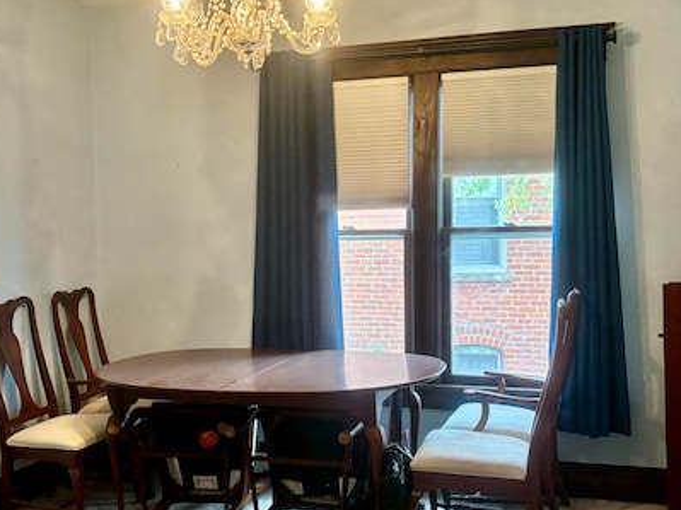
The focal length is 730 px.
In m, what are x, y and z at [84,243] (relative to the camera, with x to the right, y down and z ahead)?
(-1.58, -0.07, 4.46)

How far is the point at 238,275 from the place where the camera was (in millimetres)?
4364

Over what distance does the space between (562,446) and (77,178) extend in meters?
3.19

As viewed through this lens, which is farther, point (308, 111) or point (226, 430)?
point (308, 111)

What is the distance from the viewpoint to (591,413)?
143 inches

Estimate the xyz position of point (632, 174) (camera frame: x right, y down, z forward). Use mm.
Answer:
(1486, -408, 3746)

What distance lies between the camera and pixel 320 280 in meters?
4.09

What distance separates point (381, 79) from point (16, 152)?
79.8 inches

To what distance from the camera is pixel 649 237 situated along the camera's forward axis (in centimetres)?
373

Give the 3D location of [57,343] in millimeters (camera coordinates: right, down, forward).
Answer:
(-1631, 511, 4162)

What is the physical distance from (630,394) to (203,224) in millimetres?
2576

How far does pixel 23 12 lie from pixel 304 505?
301cm

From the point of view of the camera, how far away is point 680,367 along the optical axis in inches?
135

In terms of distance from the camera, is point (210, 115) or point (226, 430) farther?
point (210, 115)

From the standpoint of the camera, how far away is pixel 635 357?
148 inches

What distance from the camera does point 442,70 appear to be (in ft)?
13.1

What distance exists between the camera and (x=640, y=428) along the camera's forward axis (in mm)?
3765

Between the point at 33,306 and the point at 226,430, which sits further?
the point at 33,306

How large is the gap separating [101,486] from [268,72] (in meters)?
2.52

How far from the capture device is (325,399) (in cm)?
303

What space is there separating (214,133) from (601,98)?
2.18 meters
